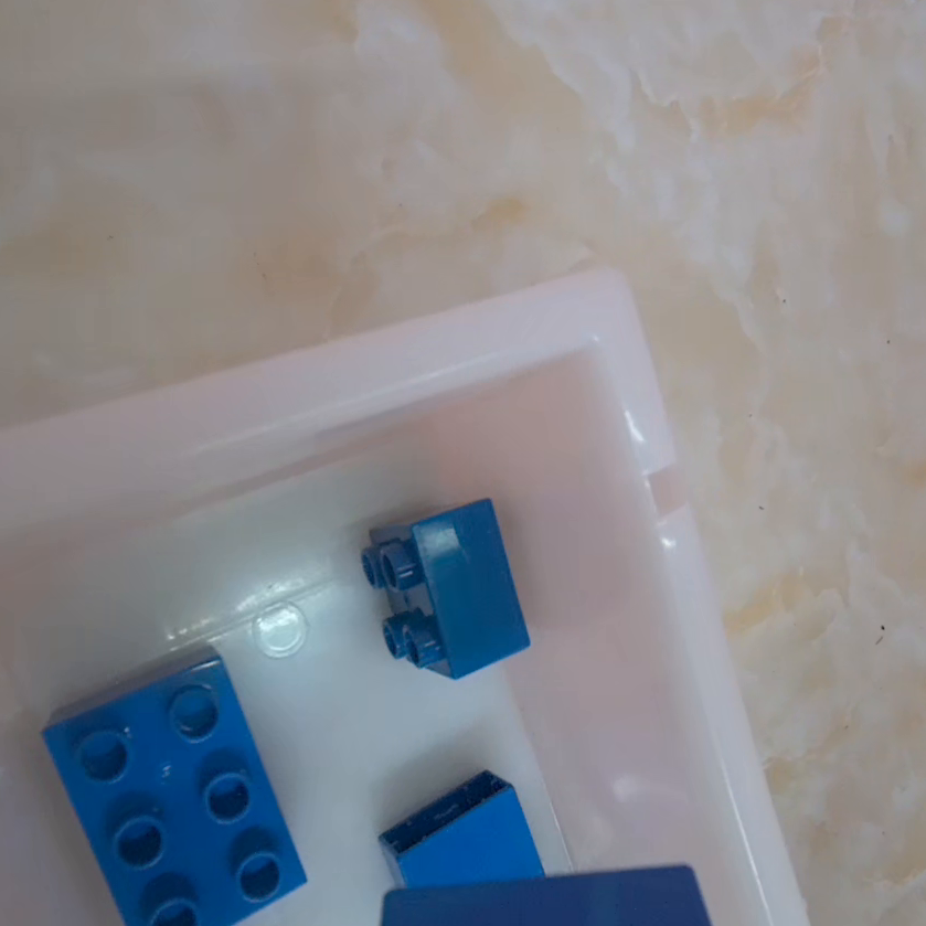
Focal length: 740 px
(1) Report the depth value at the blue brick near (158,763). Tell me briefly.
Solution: The depth of the blue brick near (158,763) is 5.5 in.
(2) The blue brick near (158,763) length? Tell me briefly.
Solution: The estimated length of the blue brick near (158,763) is 1.9 in.
